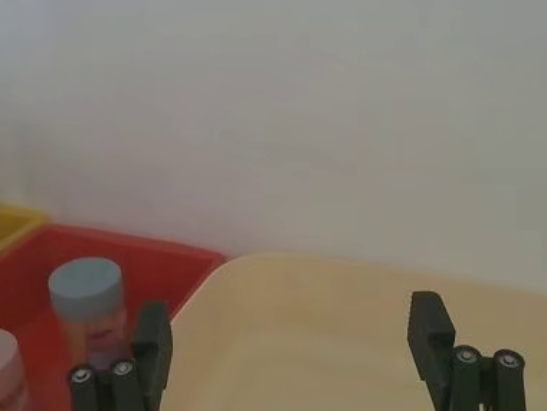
**Tell me which of the spot at (48, 62) and the spot at (536, 19) sits nearer to the lens. Reply in plain English.**
Should be the spot at (536, 19).

**So how far away from us is the spot at (268, 107) in this picture (centimetres)? Reply in plain English.**
Close to 40.6 centimeters.

**Which object has the greater depth, the spot at (233, 254) or the spot at (513, 345)? Reply in plain English.**
The farther one is the spot at (233, 254).

